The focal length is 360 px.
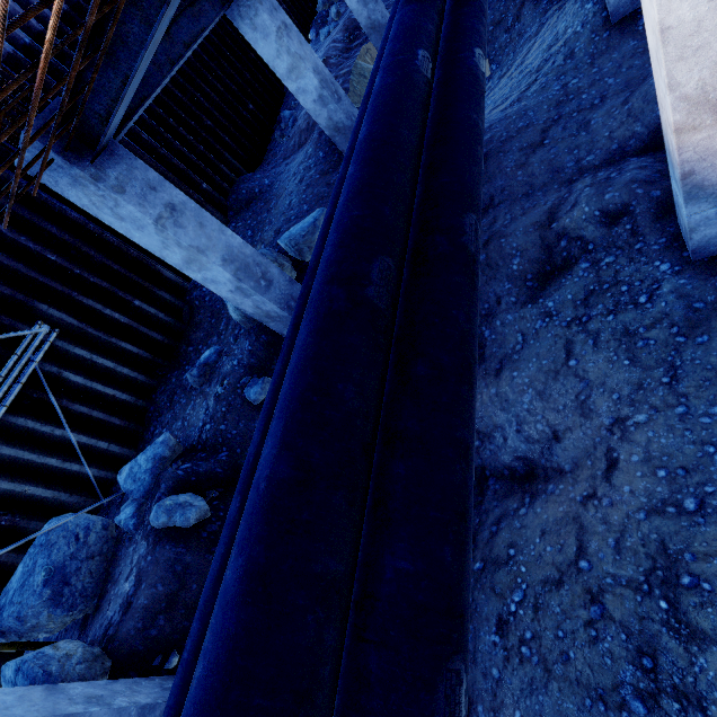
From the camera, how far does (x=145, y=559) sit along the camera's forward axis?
477cm

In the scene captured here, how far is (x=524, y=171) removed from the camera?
5483mm

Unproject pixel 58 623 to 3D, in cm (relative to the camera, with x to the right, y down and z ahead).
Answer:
(-390, 345, 468)

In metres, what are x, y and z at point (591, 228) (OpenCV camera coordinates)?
(2.72, -1.52, 4.22)

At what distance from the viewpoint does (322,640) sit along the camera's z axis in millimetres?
1664

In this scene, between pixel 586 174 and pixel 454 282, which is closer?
pixel 454 282

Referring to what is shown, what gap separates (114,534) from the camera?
18.5ft

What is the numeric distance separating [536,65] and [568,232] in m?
4.65

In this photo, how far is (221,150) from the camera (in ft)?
34.4

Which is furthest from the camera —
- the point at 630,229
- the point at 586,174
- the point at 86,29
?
the point at 586,174

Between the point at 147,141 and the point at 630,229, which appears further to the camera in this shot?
the point at 147,141

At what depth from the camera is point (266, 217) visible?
9423 millimetres

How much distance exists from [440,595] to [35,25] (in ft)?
40.5

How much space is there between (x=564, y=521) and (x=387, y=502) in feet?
6.42

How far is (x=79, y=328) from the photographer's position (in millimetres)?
7135

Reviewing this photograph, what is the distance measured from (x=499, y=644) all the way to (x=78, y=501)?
7298mm

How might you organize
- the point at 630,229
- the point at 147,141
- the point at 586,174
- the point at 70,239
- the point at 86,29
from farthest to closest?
1. the point at 147,141
2. the point at 70,239
3. the point at 586,174
4. the point at 630,229
5. the point at 86,29

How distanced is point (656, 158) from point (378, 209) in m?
3.87

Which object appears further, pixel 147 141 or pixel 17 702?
pixel 147 141

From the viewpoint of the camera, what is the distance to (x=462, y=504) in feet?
7.12

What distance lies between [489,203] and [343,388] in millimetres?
4820

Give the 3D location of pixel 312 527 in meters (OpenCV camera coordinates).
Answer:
(-0.23, 0.84, 1.81)

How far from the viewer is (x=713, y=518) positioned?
2.23 m
